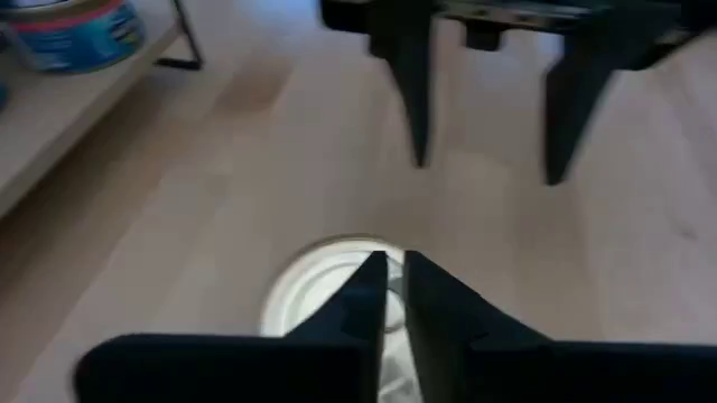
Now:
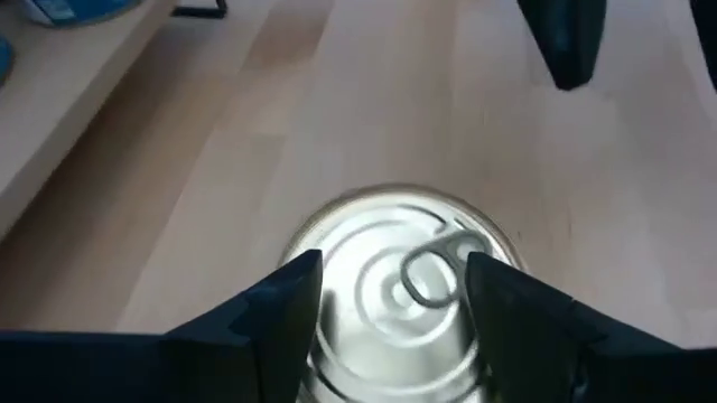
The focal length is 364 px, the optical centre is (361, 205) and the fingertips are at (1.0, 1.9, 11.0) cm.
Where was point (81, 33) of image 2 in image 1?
[71, 80]
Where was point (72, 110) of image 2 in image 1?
[52, 143]
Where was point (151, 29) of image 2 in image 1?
[134, 77]
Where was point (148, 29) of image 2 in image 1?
[128, 80]
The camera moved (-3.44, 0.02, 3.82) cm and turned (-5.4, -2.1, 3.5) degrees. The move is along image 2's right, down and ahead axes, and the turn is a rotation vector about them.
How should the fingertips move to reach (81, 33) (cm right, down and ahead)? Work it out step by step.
Same point in image 1: (71, 80)
Lens distortion: small
Corrected for the turn = (71, 80) rotated by (5.4, 2.1, -3.5) degrees = (75, 63)
Disparity in y = 63 - 33 = 30 px
Pixels from centre = 63 - 205 = -142 px
Depth = (focal length * move down - pixels from centre * move ahead) / disparity = (364 * 0.02 - (-142) * 3.82) / 30 = (7.28 - (-542.44)) / 30 = 549.72 / 30 = 18.3 cm
Right of the camera: about -14.3 cm
Down from the camera: about -8.8 cm
Offset = (right, down, depth) - fingertips = (-14.3, -8.8, 18.3) - (1.0, 1.9, 11.0) = (-15.3, -10.7, 7.3) cm
Would the fingertips close on that exact spot? no
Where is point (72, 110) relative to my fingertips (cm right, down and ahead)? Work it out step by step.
Same point in image 1: (52, 143)
Lens distortion: small
Corrected for the turn = (52, 143) rotated by (5.4, 2.1, -3.5) degrees = (65, 128)
Disparity in y = 128 - 110 = 18 px
Pixels from centre = 128 - 205 = -77 px
Depth = (focal length * move down - pixels from centre * move ahead) / disparity = (364 * 0.02 - (-77) * 3.82) / 18 = (7.28 - (-294.14)) / 18 = 301.42 / 18 = 16.7 cm
Right of the camera: about -13.5 cm
Down from the camera: about -4.4 cm
Offset = (right, down, depth) - fingertips = (-13.5, -4.4, 16.7) - (1.0, 1.9, 11.0) = (-14.5, -6.3, 5.7) cm
Would the fingertips close on that exact spot? no
